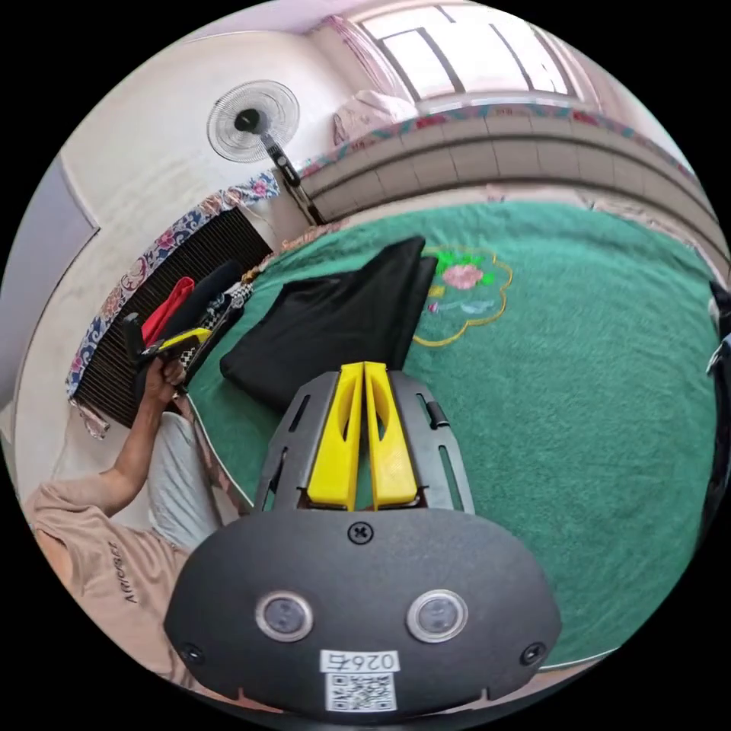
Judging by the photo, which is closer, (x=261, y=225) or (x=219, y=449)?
(x=219, y=449)

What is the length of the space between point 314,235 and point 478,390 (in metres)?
1.186

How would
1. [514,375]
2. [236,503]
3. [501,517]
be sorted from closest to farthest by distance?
[501,517] → [514,375] → [236,503]

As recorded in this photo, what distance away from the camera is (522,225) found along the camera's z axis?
14.66 inches

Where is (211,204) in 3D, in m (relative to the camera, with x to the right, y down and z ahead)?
(-1.070, -1.120, 0.951)

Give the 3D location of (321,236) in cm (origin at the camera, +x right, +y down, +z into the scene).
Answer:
(-24.3, -69.1, 97.4)

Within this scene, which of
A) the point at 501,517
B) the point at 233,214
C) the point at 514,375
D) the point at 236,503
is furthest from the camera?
the point at 233,214

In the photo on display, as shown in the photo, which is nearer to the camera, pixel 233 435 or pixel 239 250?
pixel 233 435

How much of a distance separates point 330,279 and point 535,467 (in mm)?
535

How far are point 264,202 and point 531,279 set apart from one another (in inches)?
77.81

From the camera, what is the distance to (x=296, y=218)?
5.451ft

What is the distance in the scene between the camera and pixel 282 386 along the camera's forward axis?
0.362 metres

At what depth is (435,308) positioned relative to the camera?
367 millimetres

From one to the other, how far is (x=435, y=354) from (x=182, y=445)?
716 mm

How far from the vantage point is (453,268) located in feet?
1.323

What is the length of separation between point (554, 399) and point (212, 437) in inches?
26.25

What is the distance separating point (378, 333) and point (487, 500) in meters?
0.277

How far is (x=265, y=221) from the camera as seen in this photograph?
135.2 centimetres

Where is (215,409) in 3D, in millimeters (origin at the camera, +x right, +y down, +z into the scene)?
(-421, 110, 497)

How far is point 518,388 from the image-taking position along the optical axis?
0.227m

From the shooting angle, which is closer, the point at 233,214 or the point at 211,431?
the point at 211,431

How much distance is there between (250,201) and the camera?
3.921 feet

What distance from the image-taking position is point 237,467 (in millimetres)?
342
